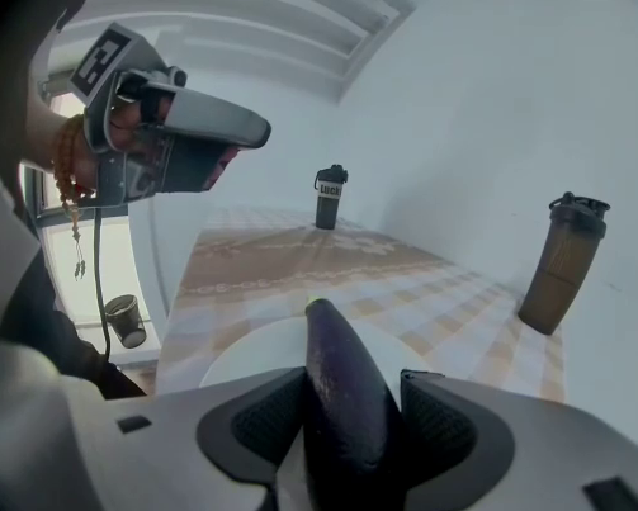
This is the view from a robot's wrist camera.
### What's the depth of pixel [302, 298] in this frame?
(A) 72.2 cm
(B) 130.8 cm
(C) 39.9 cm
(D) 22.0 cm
(D) 22.0 cm

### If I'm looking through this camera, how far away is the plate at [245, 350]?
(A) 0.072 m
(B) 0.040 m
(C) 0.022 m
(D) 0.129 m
(D) 0.129 m

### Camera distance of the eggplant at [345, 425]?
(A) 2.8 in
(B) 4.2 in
(A) 2.8 in

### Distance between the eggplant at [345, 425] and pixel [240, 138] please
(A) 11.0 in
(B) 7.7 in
(B) 7.7 in

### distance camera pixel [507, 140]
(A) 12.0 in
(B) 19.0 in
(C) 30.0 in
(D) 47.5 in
(A) 12.0 in

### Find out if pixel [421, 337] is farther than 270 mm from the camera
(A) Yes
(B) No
(B) No

